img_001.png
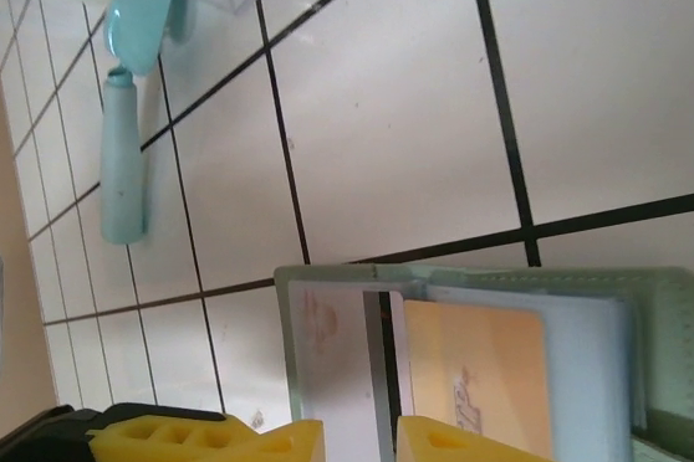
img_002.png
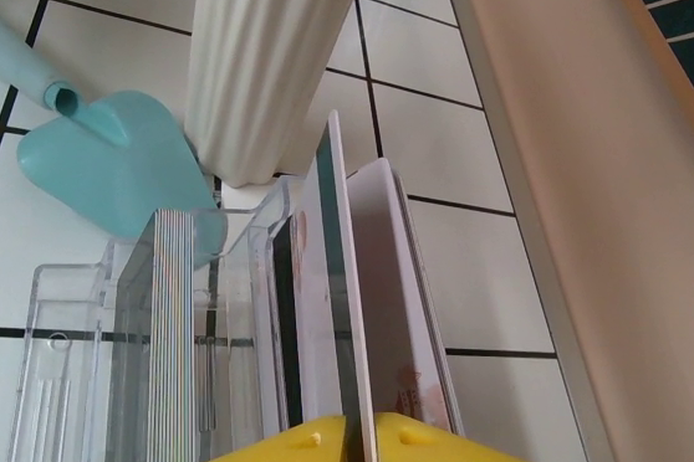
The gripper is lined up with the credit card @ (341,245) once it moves 0.004 metres to the left and 0.030 metres up.
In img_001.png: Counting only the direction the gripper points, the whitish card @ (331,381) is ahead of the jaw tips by 0.083 metres.
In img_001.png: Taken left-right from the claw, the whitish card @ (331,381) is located 0.010 metres to the left.
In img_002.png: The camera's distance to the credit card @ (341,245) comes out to 0.101 metres.
